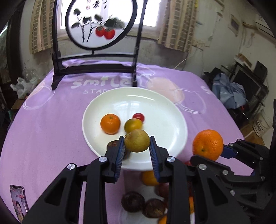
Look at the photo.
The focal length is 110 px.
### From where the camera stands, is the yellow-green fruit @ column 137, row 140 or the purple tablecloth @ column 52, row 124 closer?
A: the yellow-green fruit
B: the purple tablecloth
A

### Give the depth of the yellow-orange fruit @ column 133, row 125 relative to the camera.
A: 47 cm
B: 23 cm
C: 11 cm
B

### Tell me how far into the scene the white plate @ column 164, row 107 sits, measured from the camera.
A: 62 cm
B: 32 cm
B

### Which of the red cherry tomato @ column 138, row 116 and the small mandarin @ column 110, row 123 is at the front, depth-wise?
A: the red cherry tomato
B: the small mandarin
B

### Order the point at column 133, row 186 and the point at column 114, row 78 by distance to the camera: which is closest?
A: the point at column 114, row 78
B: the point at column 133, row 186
B

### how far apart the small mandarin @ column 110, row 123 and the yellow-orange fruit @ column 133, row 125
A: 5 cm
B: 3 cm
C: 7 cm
A

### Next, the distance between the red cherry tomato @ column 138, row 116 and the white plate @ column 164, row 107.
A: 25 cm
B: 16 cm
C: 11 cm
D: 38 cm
C

